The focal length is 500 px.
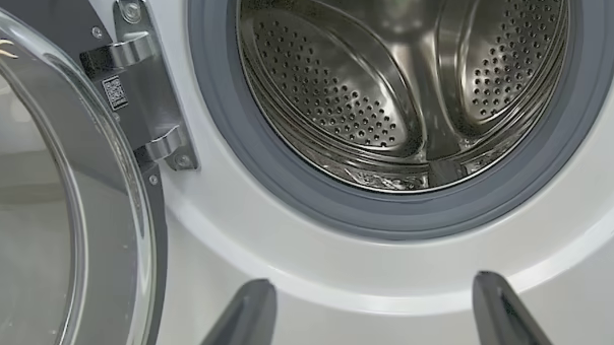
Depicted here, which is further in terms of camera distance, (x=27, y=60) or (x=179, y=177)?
(x=179, y=177)

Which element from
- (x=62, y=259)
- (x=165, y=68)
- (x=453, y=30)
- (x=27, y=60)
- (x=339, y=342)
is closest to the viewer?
(x=27, y=60)

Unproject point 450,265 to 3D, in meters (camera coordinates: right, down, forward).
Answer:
(0.137, 0.089, 0.461)

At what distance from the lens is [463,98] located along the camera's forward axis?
0.707 m

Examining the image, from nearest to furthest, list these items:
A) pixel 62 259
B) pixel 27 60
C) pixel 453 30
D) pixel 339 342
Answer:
pixel 27 60 → pixel 62 259 → pixel 339 342 → pixel 453 30

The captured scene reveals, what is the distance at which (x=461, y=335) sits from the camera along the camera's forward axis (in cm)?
47.7

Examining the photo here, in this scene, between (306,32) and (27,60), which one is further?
(306,32)

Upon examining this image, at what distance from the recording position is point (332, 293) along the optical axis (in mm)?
485

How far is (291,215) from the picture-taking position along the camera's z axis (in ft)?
1.499

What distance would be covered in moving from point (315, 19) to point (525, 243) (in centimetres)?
42.8

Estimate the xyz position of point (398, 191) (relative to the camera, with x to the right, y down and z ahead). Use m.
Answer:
(0.086, 0.018, 0.461)

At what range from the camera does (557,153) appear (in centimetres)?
39.0

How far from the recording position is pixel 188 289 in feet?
1.597

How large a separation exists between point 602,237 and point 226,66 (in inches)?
13.64

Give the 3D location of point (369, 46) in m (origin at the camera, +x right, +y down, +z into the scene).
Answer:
(0.089, -0.176, 0.707)

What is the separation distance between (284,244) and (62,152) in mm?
222

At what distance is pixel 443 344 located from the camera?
48.5 centimetres

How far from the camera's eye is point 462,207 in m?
0.431

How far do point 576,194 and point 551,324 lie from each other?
13.9 cm

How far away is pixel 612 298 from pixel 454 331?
154mm

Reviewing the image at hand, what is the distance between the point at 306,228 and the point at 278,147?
79mm

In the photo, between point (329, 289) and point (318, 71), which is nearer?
point (329, 289)

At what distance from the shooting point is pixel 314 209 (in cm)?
45.4
